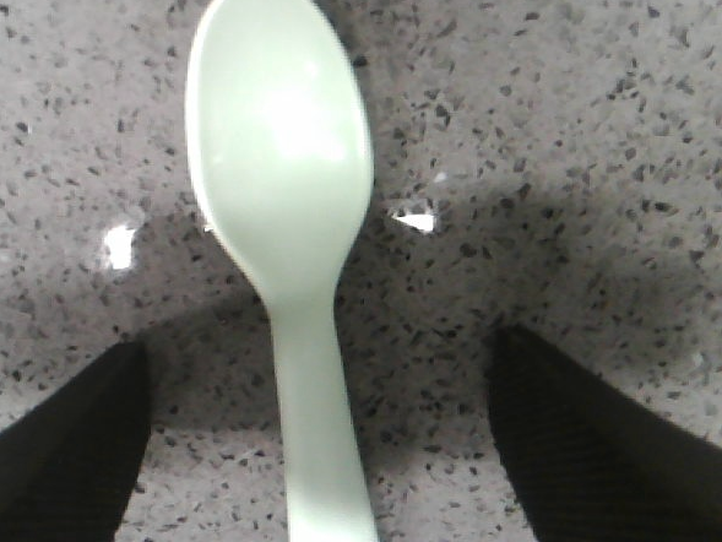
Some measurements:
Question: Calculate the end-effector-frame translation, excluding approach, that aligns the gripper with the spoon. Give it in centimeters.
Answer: Left by 0.7 cm, up by 4.8 cm.

